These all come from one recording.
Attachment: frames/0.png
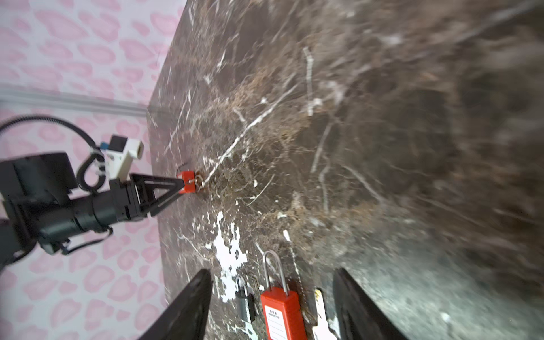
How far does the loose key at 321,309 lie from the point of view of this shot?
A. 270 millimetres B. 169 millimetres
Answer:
B
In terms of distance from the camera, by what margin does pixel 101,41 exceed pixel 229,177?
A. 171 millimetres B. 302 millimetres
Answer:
A
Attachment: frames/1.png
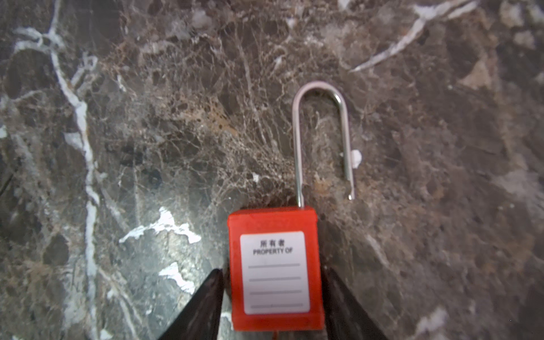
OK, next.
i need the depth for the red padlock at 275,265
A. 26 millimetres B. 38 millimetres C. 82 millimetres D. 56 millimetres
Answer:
C
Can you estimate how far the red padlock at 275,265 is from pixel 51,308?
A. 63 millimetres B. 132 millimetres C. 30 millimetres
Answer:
B
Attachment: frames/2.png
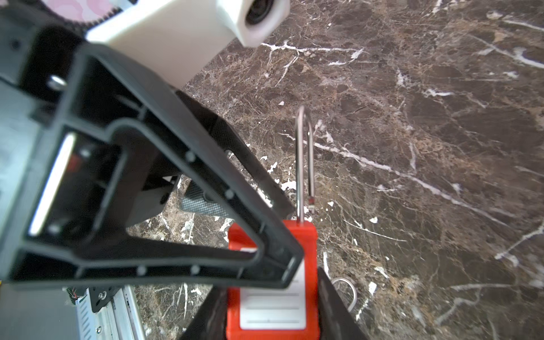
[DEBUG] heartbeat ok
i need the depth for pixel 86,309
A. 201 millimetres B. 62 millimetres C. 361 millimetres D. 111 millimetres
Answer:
C
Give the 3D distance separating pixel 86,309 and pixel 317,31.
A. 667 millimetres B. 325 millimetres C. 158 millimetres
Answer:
A
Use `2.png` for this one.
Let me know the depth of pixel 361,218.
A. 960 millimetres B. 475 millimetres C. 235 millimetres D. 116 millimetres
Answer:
C
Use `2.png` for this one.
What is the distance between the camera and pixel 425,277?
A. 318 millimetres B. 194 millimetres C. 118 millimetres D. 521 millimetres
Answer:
B
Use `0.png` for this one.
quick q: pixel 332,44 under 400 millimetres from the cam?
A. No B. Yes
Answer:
B
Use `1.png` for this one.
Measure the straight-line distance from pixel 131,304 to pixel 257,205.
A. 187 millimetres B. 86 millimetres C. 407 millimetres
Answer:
B
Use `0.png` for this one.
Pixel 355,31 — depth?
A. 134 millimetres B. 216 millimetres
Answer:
A
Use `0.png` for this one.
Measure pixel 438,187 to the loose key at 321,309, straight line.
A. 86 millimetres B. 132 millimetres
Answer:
B
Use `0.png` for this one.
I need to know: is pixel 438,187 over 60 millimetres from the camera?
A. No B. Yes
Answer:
B
